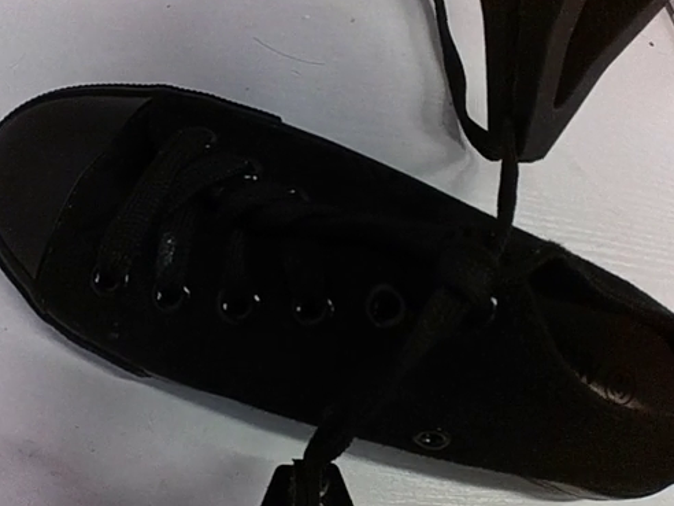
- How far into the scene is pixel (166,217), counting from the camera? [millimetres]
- 105 mm.
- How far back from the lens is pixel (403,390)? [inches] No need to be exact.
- 4 in.
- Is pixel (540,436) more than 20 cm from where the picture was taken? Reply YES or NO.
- NO.
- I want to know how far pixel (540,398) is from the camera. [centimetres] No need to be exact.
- 9 cm.
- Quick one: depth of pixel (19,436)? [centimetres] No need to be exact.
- 12 cm.
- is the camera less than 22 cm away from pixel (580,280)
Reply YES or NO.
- YES.
